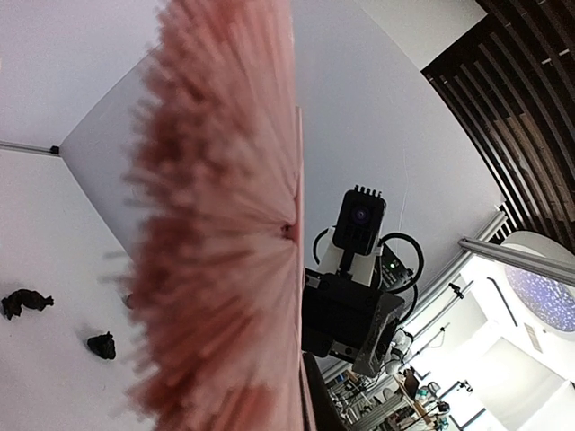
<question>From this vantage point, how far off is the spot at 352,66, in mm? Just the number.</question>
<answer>750</answer>
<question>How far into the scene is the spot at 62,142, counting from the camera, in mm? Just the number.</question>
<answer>760</answer>
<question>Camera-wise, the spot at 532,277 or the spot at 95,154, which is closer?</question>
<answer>spot at 95,154</answer>
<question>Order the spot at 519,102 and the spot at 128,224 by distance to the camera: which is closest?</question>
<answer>spot at 128,224</answer>
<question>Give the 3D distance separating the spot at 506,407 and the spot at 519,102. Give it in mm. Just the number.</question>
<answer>4567</answer>
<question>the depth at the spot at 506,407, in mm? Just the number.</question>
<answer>3156</answer>
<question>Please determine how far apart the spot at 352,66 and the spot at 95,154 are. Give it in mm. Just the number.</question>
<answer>765</answer>
